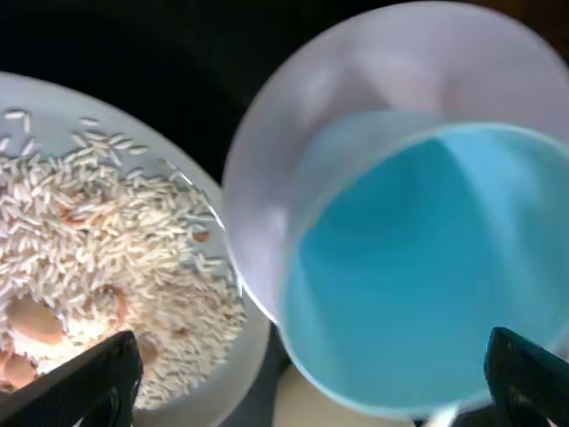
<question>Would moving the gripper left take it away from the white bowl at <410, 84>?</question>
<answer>Yes</answer>
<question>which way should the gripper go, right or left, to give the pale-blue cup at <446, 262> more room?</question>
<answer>Left</answer>
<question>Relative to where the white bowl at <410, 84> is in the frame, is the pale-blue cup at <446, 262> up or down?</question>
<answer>Down</answer>
